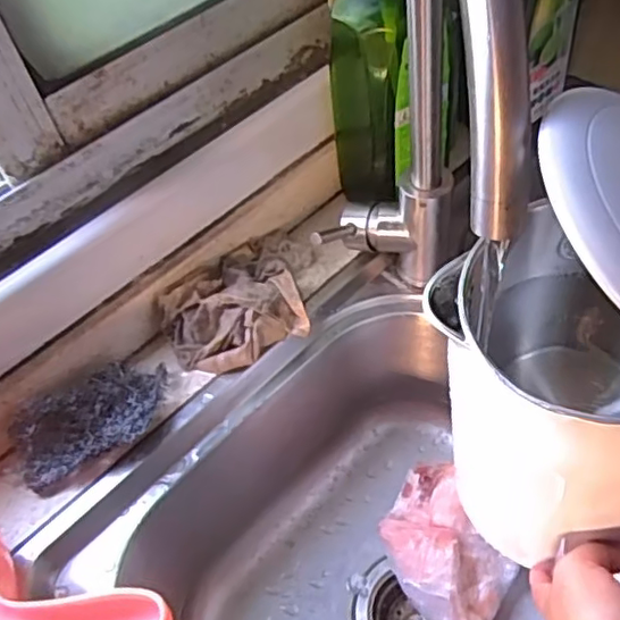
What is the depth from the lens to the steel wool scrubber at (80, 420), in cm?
50.6
